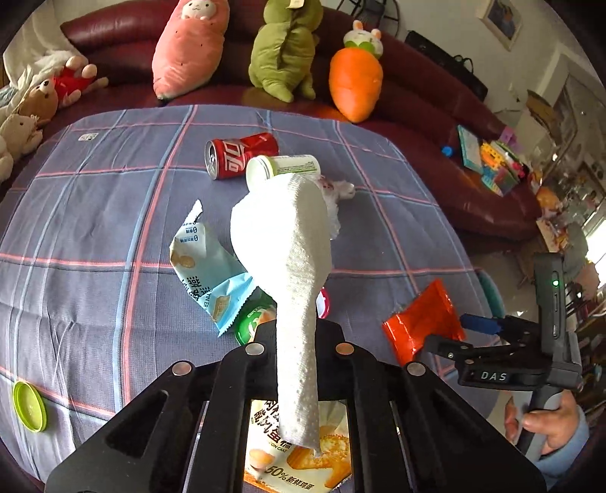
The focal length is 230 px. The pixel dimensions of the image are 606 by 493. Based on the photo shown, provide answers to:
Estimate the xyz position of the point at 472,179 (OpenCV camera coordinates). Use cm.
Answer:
(95.5, -36.4, 96.0)

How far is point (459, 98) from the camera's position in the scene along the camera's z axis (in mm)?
945

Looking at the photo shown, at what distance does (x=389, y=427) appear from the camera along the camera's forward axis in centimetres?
4.1

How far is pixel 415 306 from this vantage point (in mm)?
228

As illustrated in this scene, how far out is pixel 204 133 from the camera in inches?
14.20

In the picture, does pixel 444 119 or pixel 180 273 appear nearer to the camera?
pixel 180 273

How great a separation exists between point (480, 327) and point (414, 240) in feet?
0.597

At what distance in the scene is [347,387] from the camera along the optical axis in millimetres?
67

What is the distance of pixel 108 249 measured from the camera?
0.640 ft

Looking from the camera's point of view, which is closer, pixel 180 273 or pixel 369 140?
pixel 180 273

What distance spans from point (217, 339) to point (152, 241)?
12.7cm

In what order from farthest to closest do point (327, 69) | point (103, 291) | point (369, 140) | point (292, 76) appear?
point (327, 69) → point (292, 76) → point (369, 140) → point (103, 291)

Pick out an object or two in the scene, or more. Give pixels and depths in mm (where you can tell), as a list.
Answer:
- white-and-green bottle (284, 167): 272 mm
- white paper towel (288, 243): 86 mm
- red soda can (237, 156): 270 mm
- light blue snack wrapper (205, 266): 193 mm
- cake packet (299, 455)
- green lid (30, 406)

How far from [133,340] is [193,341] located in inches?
2.30

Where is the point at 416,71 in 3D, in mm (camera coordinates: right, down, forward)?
(613, -896, 818)

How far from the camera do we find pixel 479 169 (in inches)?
41.75

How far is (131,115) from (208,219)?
367 mm

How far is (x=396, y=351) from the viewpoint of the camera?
0.721 feet
